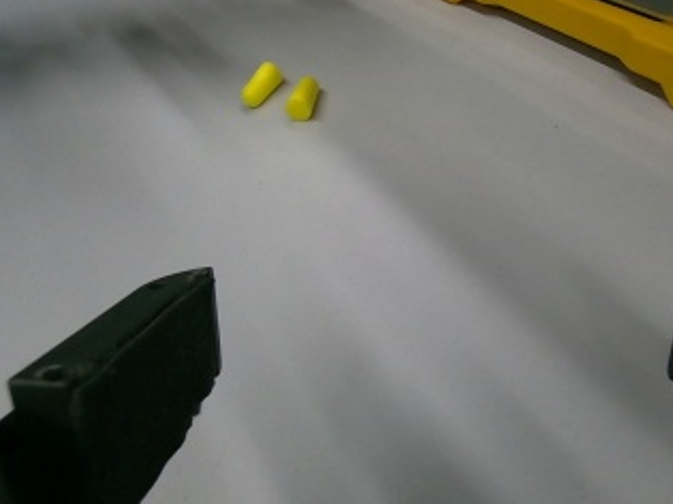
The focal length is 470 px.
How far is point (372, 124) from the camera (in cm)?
21.8
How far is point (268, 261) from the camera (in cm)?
17.7
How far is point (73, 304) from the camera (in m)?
0.177
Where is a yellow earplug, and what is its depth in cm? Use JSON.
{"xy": [265, 80], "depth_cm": 23.5}
